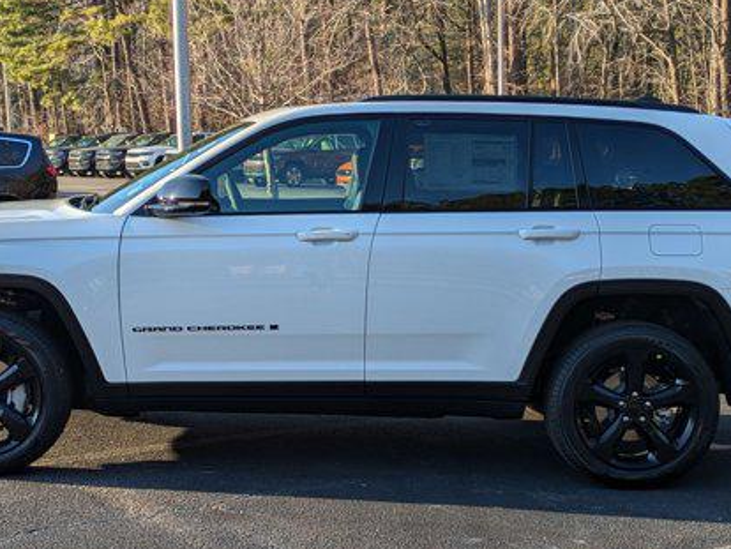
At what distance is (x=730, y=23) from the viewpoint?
31.0 metres

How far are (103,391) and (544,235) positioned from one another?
227 cm

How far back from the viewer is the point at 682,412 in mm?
5224

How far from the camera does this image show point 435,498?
16.5 feet

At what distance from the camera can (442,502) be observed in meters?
4.98

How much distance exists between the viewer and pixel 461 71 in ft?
172

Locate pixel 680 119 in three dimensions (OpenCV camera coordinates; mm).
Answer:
(1574, -778, 5329)

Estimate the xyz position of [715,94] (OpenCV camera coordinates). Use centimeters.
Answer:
(1016, -524, 3098)

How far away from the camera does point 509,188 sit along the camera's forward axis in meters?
5.14

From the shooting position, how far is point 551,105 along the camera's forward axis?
17.3 ft

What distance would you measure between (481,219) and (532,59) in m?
49.2

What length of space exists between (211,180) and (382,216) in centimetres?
86

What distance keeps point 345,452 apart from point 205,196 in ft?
5.70

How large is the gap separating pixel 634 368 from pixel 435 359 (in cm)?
97

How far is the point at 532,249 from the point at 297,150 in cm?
124

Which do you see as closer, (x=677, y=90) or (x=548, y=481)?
(x=548, y=481)

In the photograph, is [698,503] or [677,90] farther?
[677,90]

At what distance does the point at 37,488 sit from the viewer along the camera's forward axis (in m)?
5.04

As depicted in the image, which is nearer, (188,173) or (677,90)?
(188,173)

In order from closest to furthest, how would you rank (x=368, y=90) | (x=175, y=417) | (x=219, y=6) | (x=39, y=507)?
(x=39, y=507) → (x=175, y=417) → (x=219, y=6) → (x=368, y=90)

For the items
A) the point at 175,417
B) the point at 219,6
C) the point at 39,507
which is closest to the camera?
the point at 39,507

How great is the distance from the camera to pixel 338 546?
4.39m

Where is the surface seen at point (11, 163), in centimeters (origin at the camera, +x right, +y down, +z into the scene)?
(-484, -152, 1407)
